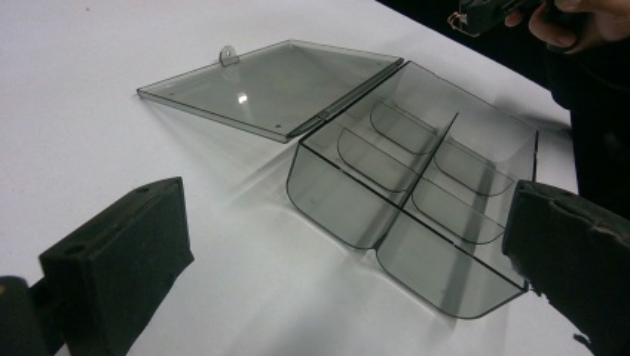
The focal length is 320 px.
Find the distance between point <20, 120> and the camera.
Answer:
Point <20, 120> is at a depth of 6.9 inches.
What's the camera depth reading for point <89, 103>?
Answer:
Point <89, 103> is at a depth of 7.9 inches.
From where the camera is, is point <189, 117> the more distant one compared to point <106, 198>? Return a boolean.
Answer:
true
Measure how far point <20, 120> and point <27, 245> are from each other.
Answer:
The distance of point <20, 120> from point <27, 245> is about 3.3 inches.
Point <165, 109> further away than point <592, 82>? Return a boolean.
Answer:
false
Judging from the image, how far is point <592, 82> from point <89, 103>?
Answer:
The distance of point <592, 82> from point <89, 103> is about 17.4 inches.
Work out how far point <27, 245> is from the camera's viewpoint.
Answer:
Looking through the camera, point <27, 245> is about 5.3 inches away.
